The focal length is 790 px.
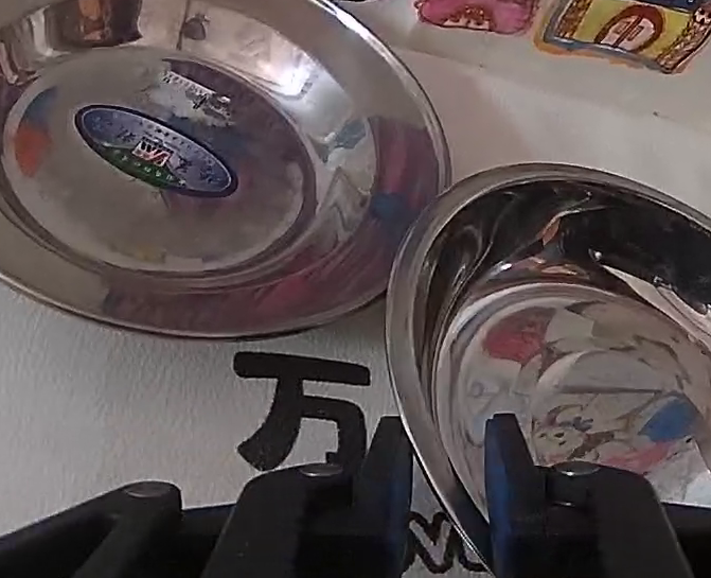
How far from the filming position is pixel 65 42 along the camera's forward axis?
22.0cm

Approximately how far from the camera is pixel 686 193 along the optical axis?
1.006ft

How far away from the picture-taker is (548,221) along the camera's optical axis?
204 mm

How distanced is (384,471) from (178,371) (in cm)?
7.8

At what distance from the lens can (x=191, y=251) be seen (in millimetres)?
202

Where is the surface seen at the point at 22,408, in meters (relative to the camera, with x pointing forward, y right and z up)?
(0.158, -0.071, -0.026)

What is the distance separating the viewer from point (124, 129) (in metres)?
0.219

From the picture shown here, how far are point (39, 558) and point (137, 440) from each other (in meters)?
0.083

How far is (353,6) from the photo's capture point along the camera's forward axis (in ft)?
0.954

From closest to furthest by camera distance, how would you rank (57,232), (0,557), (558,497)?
(0,557), (558,497), (57,232)

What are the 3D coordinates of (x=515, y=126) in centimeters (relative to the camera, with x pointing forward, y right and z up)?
(29.2, 6.0, 6.1)

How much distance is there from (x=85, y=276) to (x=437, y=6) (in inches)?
7.23

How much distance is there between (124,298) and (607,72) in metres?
0.237

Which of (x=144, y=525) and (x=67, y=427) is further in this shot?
(x=67, y=427)

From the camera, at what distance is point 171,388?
0.572ft

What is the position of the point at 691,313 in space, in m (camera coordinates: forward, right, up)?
(0.215, 0.097, -0.008)

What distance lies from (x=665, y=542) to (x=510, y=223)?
12.7 centimetres

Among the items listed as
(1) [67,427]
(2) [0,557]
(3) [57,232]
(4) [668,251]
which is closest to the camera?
(2) [0,557]

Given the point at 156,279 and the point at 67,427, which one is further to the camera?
the point at 156,279

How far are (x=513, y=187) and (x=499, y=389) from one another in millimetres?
50

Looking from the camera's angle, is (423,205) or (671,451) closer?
(671,451)

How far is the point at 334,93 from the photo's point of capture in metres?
0.246

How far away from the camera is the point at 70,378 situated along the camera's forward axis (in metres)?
0.167
